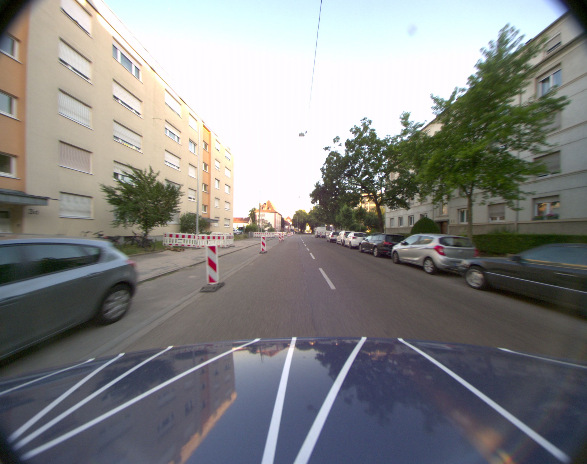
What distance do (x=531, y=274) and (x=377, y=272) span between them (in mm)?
4156

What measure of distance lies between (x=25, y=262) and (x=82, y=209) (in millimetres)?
13793

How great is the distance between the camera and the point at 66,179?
11.4 meters

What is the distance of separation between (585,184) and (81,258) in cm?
2353

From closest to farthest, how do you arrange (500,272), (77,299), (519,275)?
(77,299)
(519,275)
(500,272)

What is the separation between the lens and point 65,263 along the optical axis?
2.90 metres

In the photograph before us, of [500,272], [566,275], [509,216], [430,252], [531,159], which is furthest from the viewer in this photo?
[509,216]

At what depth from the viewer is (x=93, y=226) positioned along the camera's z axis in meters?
12.9

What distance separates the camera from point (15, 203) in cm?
868

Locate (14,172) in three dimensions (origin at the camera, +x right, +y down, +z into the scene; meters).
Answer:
(-13.19, -2.88, 9.71)

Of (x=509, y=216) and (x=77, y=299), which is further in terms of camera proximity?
(x=509, y=216)

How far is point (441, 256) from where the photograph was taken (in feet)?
22.8

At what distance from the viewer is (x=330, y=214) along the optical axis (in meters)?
50.2

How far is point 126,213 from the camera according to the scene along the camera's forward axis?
37.2 feet

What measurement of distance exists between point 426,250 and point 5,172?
63.0 ft

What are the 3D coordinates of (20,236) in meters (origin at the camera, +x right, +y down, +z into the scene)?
(-12.93, 0.12, 9.71)

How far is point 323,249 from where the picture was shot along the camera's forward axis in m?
17.6

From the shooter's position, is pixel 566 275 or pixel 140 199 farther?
pixel 140 199

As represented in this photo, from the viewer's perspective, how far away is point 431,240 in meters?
7.59

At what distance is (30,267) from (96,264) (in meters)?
0.76

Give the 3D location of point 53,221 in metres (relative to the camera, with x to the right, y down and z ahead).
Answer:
(-12.71, -0.68, 10.86)

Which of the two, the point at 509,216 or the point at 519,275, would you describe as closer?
the point at 519,275

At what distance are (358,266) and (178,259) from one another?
9.11 metres
